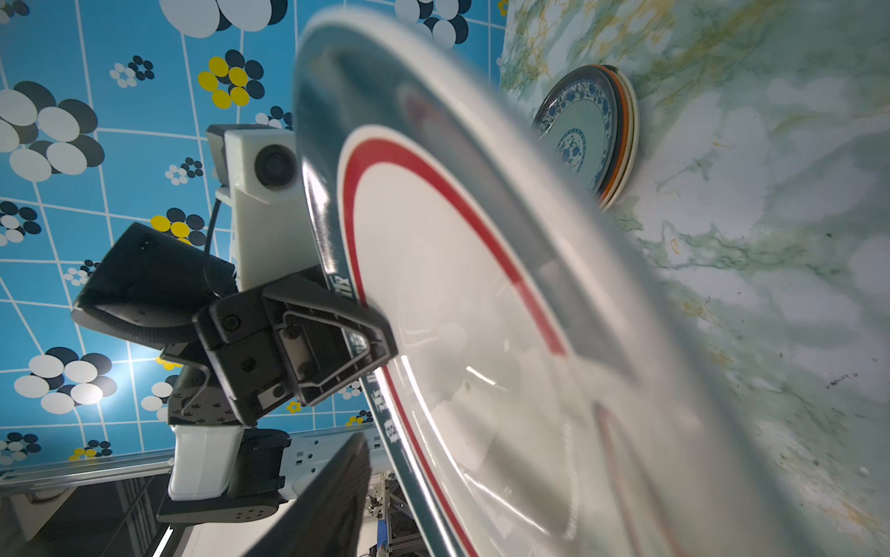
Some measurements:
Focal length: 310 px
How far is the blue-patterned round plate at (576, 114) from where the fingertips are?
The fingertips are 31.2 cm from the blue-patterned round plate at (576, 114).

